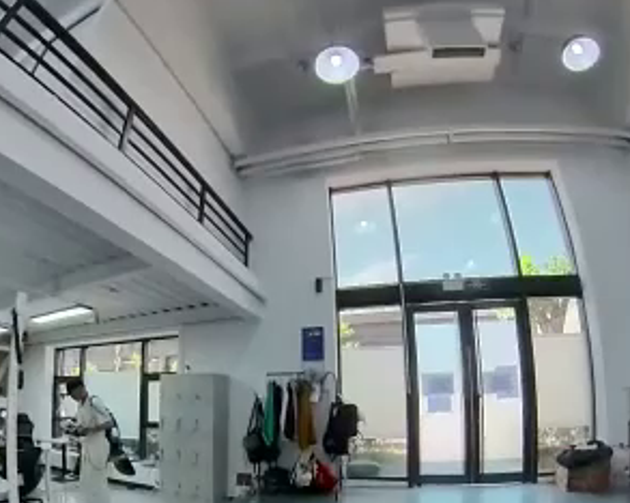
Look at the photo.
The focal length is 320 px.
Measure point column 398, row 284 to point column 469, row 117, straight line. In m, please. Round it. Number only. 2.9
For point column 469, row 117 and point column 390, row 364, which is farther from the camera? point column 469, row 117
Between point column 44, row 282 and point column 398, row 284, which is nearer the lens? point column 44, row 282
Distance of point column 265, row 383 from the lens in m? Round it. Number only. 4.2
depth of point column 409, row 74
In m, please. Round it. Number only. 4.5
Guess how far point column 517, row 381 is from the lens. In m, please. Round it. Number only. 3.9
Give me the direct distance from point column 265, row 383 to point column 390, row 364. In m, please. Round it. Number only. 1.8
